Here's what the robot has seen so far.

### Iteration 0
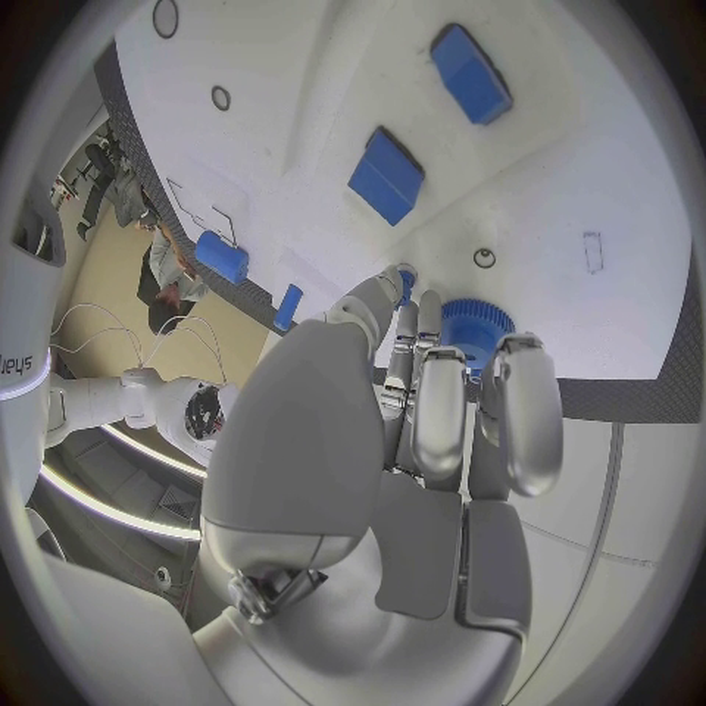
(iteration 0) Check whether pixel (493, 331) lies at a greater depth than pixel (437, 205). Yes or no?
Yes

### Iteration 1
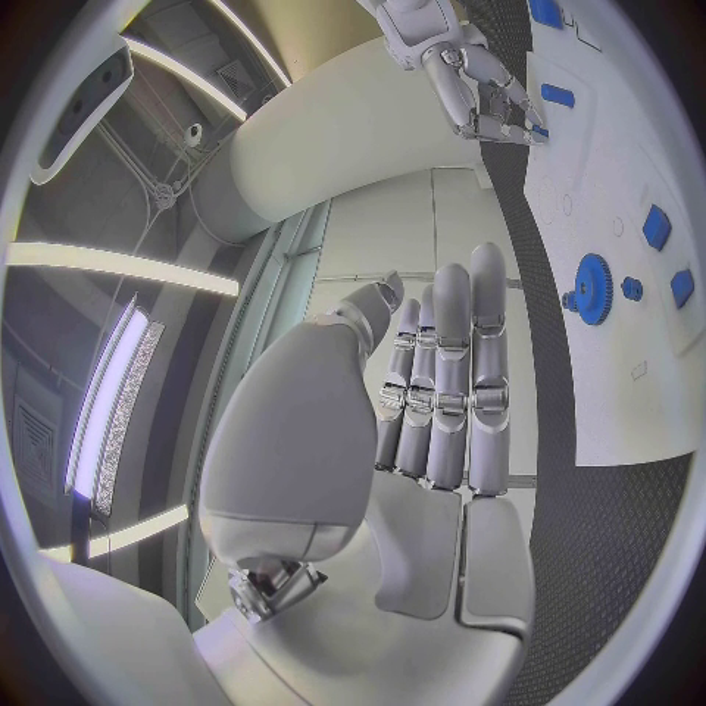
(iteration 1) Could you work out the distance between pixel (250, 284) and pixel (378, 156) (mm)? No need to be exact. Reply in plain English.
Between pixel (250, 284) and pixel (378, 156), the distance is 1473 mm.
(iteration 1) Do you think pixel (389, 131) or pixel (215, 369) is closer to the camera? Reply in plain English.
Depth-wise, of pixel (389, 131) and pixel (215, 369), the nearer is pixel (389, 131).
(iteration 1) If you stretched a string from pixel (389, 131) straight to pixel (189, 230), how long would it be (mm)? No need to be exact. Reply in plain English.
Straight-line distance, pixel (389, 131) to pixel (189, 230): 1832 mm.
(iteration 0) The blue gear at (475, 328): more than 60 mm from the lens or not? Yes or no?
Yes
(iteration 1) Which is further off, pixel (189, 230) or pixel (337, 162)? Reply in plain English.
Looking at pixel (189, 230) and pixel (337, 162), the one further back is pixel (189, 230).
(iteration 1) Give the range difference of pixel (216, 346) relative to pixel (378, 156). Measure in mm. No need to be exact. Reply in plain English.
Compared with pixel (378, 156), pixel (216, 346) is farther from the lens by 631 mm.
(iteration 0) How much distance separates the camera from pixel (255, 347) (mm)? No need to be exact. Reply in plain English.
The estimated depth of pixel (255, 347) from the camera is 1693 mm.
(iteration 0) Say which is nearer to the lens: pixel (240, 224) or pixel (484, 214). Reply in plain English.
Pixel (240, 224) and pixel (484, 214) differ in depth, and the closer of them is pixel (484, 214).
